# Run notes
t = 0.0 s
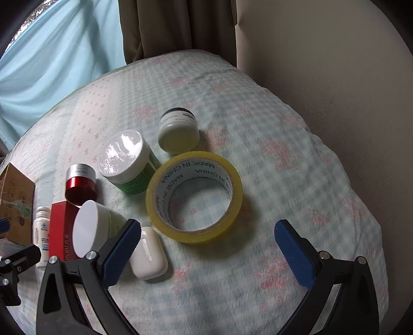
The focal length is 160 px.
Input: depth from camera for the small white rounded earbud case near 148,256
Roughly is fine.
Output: 137 millimetres
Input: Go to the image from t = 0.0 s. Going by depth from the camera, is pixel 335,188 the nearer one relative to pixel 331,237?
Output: no
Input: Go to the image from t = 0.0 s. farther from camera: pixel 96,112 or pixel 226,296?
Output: pixel 96,112
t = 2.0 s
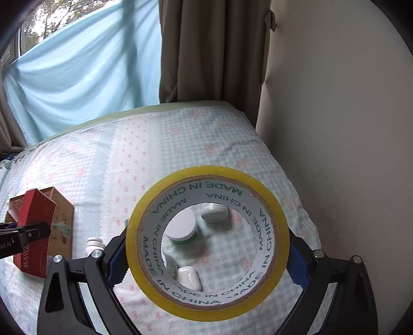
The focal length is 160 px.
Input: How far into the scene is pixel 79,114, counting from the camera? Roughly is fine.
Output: 699 millimetres
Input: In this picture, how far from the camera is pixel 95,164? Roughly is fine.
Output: 413 millimetres
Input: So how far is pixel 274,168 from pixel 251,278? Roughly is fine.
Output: 407 millimetres
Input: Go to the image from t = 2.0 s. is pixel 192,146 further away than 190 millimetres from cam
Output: yes
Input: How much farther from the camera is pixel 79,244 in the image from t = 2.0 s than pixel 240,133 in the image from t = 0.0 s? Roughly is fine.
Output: 43 millimetres
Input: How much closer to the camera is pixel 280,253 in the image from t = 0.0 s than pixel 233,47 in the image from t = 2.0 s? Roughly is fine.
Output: 371 millimetres
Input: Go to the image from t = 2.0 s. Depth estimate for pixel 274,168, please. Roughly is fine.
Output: 437 millimetres
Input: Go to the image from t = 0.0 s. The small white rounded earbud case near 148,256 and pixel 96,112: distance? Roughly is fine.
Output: 353 millimetres
